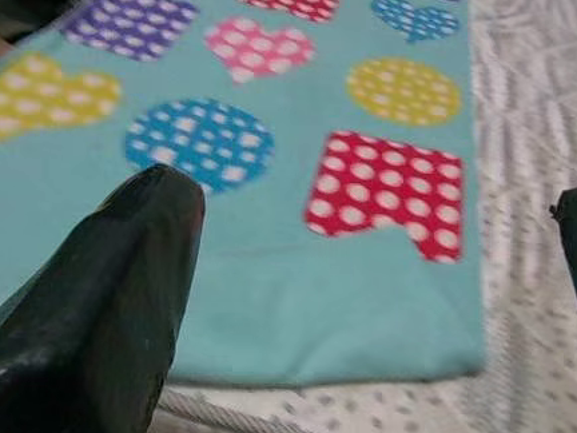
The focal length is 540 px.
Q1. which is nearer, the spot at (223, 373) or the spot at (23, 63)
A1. The spot at (223, 373)

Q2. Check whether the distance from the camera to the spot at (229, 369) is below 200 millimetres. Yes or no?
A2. No

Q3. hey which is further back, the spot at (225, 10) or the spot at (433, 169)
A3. The spot at (225, 10)

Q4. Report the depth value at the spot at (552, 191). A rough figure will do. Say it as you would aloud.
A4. Five hundred twenty-five millimetres

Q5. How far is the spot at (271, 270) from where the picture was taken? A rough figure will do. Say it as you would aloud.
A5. Four hundred eighteen millimetres

